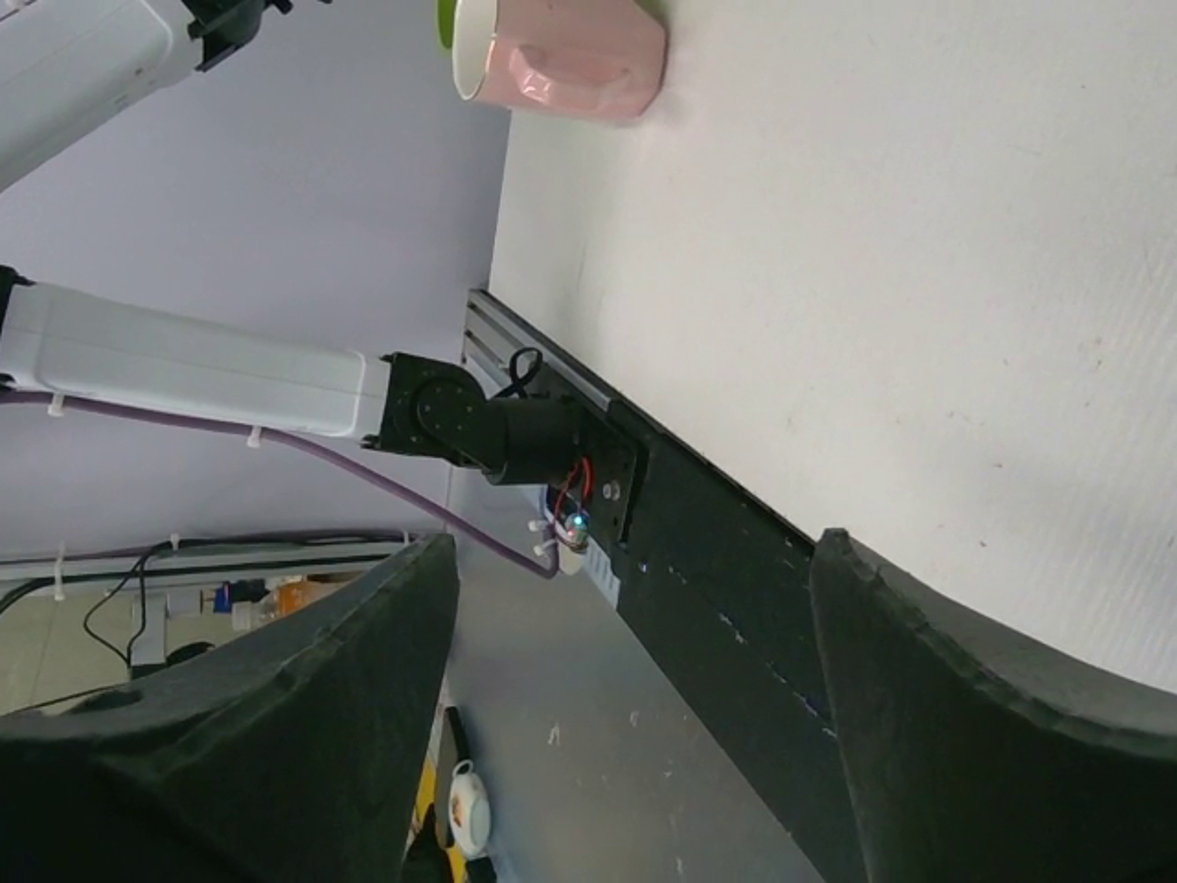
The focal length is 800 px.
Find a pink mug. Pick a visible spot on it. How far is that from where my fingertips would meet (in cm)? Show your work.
Where the fingertips would meet: pixel (636, 544), depth ~ 14.9 cm
Pink mug: pixel (563, 56), depth ~ 43.4 cm
Forward = object depth - fingertip depth = 43.4 - 14.9 = 28.5 cm
Right of the fingertips ~ -4.2 cm
Down from the fingertips ~ -23.3 cm
Total distance = sqrt(forward**2 + right**2 + down**2) = sqrt(28.5**2 + (-4.2)**2 + (-23.3)**2) = 37.1 cm
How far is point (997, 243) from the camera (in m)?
0.280
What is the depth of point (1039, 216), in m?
0.265
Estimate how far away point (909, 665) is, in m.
0.096
